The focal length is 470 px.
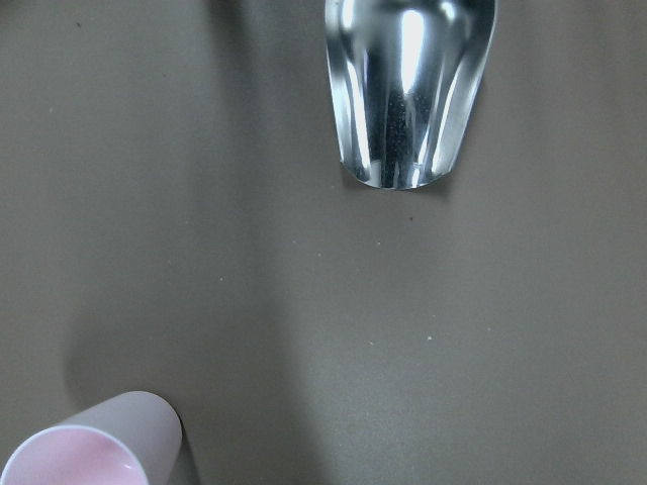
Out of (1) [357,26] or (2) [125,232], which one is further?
(2) [125,232]

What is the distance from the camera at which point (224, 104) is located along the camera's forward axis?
0.305m

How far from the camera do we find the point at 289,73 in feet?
0.994

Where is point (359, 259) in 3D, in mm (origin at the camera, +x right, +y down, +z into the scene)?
(23, 12, 307)

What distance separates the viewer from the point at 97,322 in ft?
1.024

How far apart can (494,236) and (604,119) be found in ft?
0.335

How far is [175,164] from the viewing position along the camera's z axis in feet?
1.007

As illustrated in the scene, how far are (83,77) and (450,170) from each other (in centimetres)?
24.7

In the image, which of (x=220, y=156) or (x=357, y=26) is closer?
(x=357, y=26)

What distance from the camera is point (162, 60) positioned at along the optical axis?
0.304 meters

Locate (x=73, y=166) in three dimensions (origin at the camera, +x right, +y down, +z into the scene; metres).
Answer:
(-0.166, -0.049, 0.308)

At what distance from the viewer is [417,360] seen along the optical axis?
30.9cm

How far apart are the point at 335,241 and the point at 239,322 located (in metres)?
0.083

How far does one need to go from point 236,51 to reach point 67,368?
0.239 meters

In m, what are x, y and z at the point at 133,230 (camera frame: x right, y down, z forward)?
(-0.126, -0.007, 0.309)

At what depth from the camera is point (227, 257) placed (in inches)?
12.15

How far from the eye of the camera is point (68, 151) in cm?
30.8

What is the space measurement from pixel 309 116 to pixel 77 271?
18.5cm

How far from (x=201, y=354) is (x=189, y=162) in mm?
128

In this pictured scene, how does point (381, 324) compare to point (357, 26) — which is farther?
point (381, 324)

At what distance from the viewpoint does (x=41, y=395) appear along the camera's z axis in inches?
12.40
